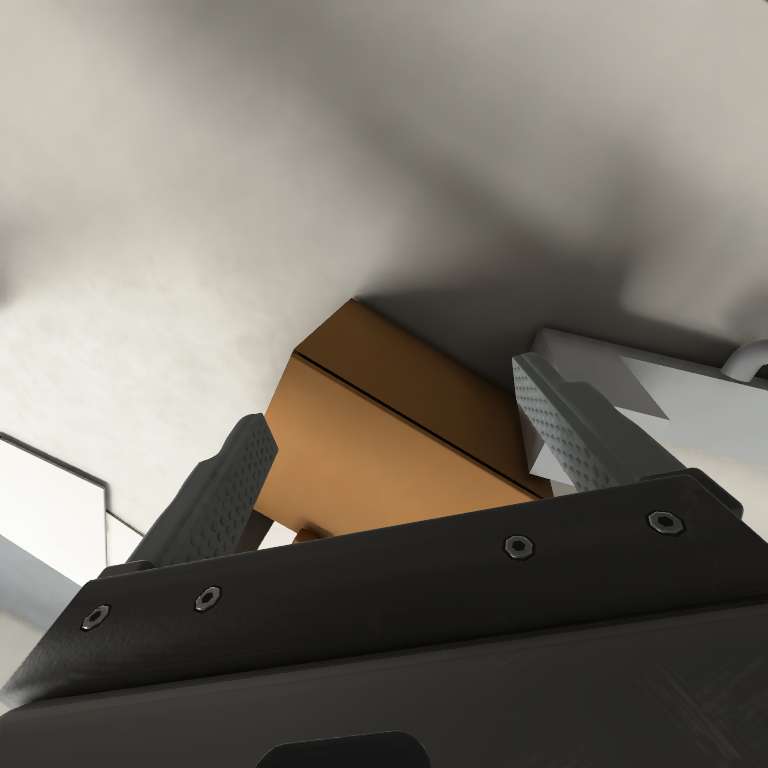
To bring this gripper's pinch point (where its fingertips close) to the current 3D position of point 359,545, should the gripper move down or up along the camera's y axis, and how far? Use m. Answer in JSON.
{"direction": "down", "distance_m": 0.018}

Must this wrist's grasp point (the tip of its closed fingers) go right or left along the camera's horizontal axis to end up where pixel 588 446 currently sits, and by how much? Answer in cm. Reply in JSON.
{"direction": "right", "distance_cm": 4.8}

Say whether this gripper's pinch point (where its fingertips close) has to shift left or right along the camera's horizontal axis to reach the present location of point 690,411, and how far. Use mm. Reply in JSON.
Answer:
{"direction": "right", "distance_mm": 216}

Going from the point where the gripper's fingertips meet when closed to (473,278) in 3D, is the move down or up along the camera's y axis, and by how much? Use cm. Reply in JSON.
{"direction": "up", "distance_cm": 8.8}

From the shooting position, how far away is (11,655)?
2859 millimetres

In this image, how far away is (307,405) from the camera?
8.62 inches

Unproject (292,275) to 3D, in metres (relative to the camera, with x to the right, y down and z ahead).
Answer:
(-0.076, -0.090, 0.306)

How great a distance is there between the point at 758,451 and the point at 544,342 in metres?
0.17

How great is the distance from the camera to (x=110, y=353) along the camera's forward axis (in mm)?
394

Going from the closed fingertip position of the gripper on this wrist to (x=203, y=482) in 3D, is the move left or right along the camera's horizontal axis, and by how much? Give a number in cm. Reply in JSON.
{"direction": "left", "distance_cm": 5.8}

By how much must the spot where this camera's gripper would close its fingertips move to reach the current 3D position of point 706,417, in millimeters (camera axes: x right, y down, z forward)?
(227, 15, 109)

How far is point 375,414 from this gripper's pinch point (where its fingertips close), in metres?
0.06

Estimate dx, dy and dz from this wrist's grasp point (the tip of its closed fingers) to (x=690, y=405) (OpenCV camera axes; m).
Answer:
(0.215, 0.006, 0.107)

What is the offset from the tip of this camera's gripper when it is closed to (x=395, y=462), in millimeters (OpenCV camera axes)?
(5, 39, 72)

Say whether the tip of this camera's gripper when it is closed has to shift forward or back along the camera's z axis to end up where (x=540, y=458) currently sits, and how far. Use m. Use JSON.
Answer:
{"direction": "forward", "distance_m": 0.059}

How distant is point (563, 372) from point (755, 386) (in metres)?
0.15

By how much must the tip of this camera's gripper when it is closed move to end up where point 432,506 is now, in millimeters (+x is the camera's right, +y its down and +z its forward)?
(29, 69, 82)

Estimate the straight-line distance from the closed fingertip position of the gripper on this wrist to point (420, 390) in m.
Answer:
0.09

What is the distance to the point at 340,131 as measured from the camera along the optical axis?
25.0 centimetres
